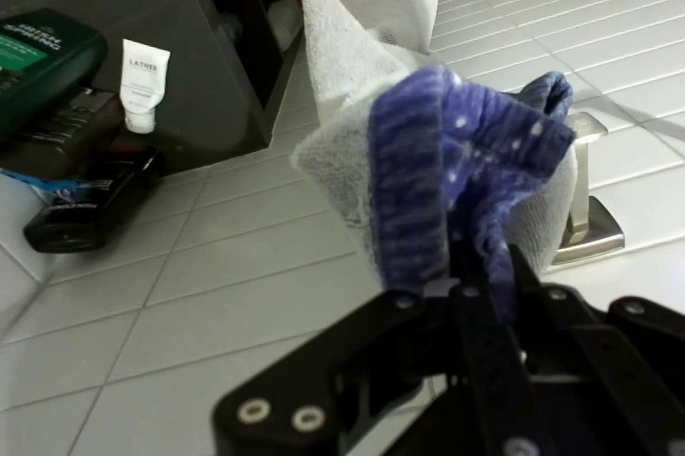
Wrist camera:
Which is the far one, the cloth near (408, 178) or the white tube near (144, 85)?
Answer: The white tube
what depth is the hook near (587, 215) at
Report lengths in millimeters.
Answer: ~298 millimeters
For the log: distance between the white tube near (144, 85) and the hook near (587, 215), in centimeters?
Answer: ~49.1 centimeters
